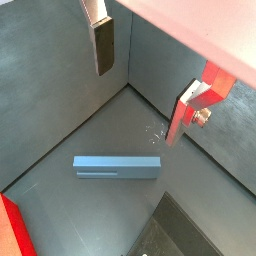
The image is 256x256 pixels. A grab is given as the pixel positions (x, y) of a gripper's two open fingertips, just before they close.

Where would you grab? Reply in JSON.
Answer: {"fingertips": [[122, 154], [123, 191]]}

